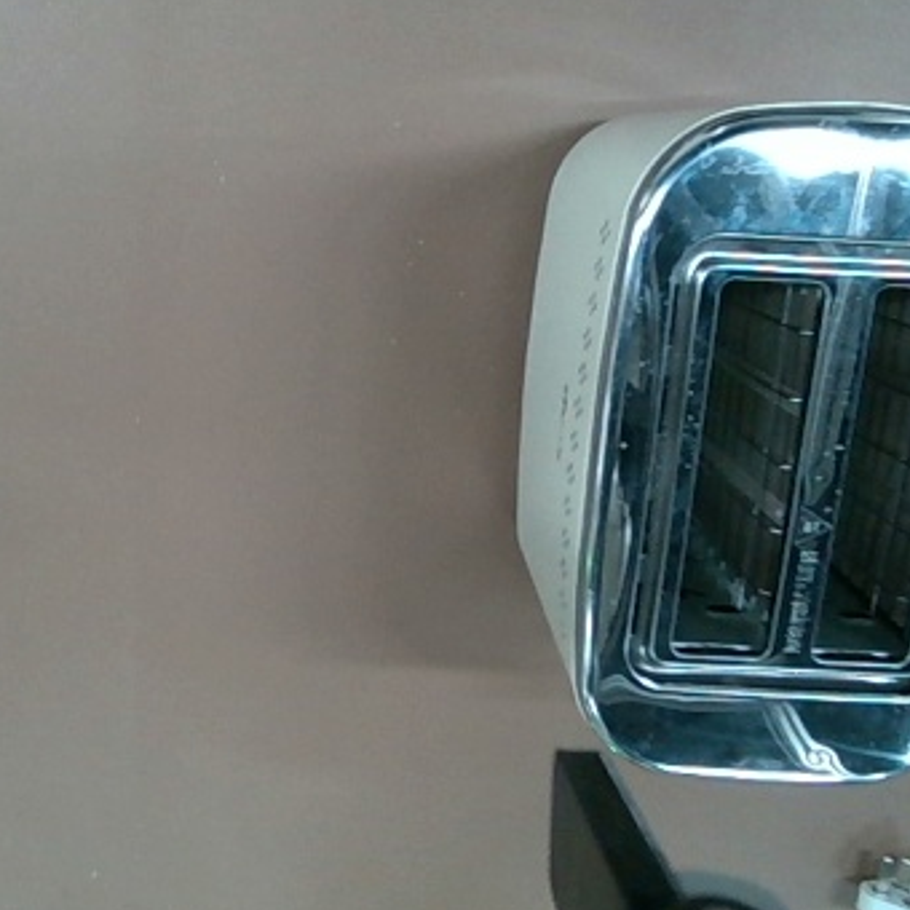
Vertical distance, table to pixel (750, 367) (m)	0.13
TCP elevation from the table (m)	0.38
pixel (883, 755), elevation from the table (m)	0.18
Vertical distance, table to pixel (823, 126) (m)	0.18
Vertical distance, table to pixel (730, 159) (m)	0.18
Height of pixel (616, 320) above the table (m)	0.17
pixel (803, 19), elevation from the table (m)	0.00
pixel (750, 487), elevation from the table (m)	0.14
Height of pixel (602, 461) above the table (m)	0.17
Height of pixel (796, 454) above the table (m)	0.17
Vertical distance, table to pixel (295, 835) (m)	0.00
